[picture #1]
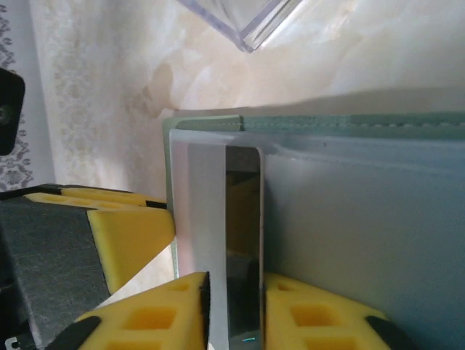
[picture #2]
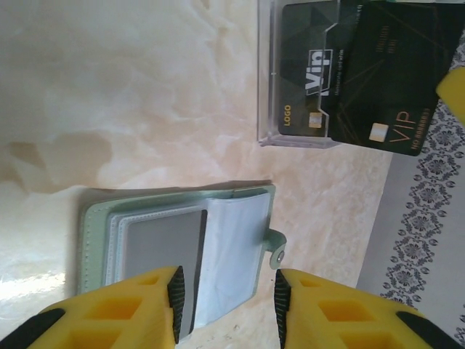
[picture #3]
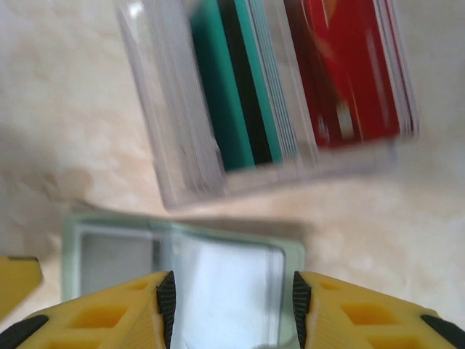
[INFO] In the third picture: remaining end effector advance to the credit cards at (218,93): 6.5 cm
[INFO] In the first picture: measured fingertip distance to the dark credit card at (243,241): 1.9 cm
